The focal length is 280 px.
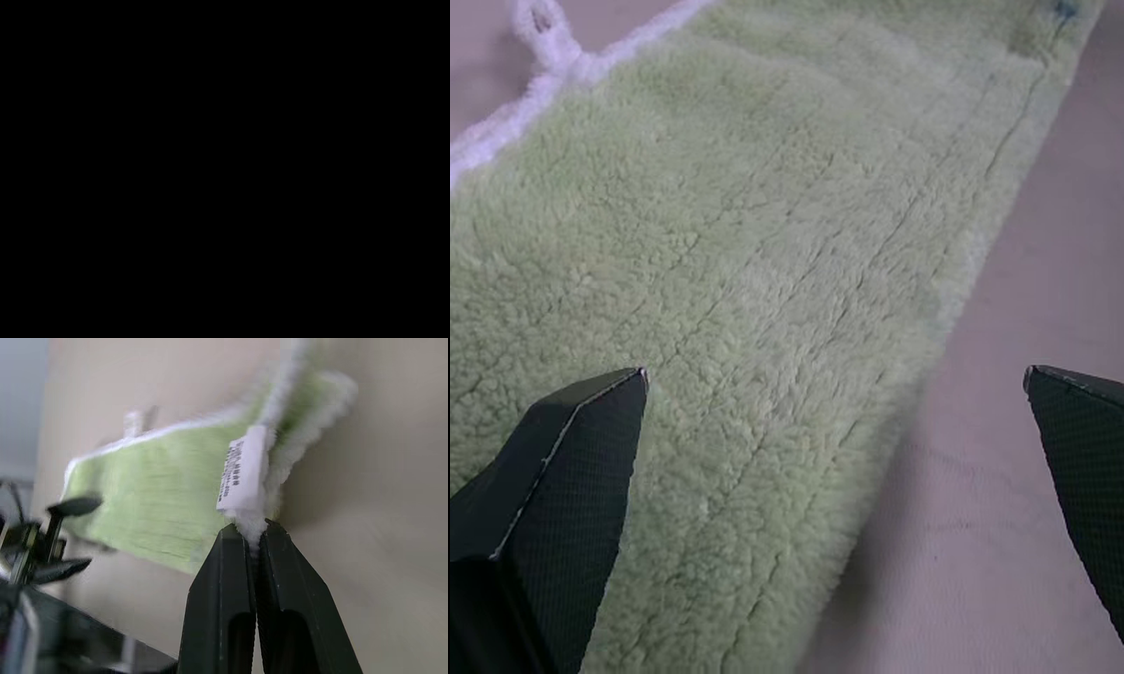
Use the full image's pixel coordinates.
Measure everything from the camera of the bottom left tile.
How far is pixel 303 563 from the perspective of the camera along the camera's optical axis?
70 mm

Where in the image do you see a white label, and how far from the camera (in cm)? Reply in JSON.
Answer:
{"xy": [238, 475], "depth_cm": 9.2}

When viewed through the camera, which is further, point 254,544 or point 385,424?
point 385,424

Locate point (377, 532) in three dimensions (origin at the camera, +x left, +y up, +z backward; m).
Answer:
(-0.066, -0.011, -0.115)

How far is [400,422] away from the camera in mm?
111

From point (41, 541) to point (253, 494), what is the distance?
12.51 inches

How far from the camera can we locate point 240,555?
0.071m

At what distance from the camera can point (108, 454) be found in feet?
1.039

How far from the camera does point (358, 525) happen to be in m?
0.120

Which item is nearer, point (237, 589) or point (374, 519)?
point (237, 589)

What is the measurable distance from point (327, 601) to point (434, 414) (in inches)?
3.57

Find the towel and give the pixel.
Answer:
[161, 491]

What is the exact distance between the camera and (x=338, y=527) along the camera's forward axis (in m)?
0.124

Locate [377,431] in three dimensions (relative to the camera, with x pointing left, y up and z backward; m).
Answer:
(-0.066, 0.032, -0.115)

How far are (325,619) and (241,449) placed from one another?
60mm

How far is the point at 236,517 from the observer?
3.31 inches

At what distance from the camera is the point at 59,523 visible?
33.3cm
